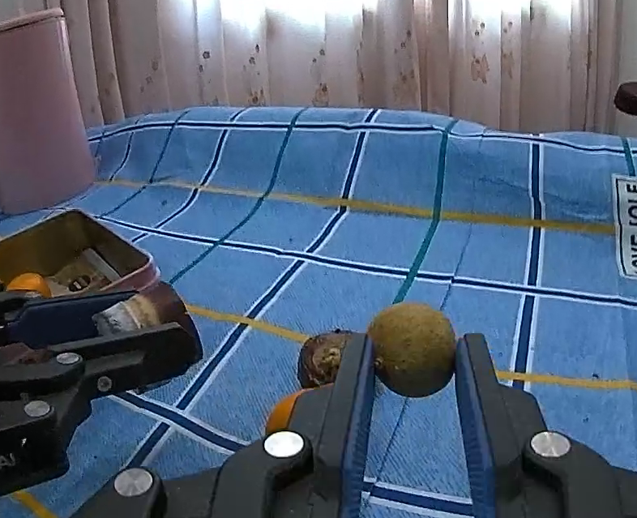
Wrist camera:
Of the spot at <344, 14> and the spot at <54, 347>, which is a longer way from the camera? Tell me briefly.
It's the spot at <344, 14>.
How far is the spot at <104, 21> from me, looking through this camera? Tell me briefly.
Approximately 97.4 cm.
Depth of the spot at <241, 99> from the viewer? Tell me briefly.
Somewhere near 124.3 cm.
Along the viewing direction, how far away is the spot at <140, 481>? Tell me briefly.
Depth: 7.3 cm.
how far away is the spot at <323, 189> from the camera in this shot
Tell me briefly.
The spot at <323, 189> sits about 42.4 cm away.
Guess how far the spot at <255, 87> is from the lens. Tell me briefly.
Roughly 125.5 cm.
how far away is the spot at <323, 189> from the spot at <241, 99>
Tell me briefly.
That's roughly 91.5 cm.
